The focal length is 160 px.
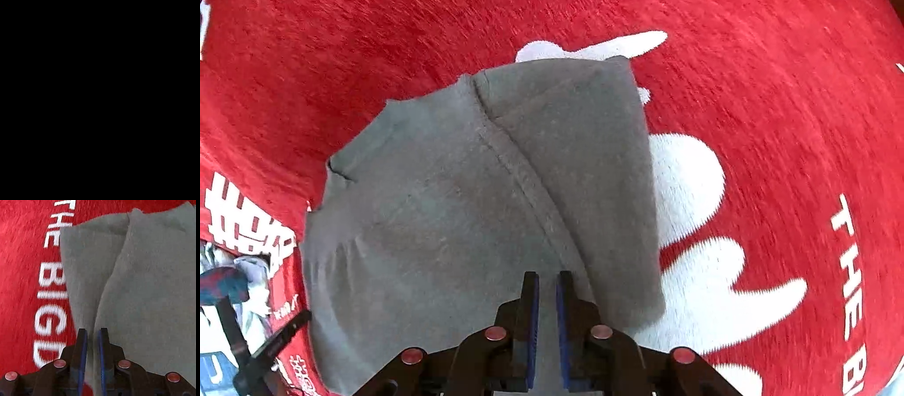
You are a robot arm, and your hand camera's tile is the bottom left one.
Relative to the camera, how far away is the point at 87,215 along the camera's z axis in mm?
193

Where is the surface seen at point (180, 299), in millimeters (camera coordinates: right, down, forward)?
(94, 3, 163)

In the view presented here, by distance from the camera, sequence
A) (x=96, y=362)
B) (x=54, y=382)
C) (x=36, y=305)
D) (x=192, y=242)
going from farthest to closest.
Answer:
1. (x=192, y=242)
2. (x=36, y=305)
3. (x=96, y=362)
4. (x=54, y=382)

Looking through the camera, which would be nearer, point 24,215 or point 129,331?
point 129,331

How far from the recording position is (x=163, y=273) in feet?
0.561

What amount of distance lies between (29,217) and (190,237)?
0.239 meters

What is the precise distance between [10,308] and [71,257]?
0.297ft

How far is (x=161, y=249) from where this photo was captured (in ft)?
0.587

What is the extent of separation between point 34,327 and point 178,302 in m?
0.159

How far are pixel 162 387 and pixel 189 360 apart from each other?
0.099m

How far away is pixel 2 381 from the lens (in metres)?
0.063

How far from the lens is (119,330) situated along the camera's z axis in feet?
0.491

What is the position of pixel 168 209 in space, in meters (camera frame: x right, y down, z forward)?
(0.105, -0.130, 0.191)

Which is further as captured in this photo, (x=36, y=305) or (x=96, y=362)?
(x=36, y=305)

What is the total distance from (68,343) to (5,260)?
0.138 meters

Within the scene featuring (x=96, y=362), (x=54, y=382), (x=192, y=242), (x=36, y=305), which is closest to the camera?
(x=54, y=382)

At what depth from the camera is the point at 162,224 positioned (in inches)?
7.64

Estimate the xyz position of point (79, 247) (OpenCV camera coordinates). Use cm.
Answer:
(-2.1, -5.7, 17.2)

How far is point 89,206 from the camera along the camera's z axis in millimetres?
195

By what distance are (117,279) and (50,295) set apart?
7.1 centimetres

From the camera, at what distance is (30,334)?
0.496 ft

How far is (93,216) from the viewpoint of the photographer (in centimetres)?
19.2

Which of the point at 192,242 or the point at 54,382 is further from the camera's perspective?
the point at 192,242
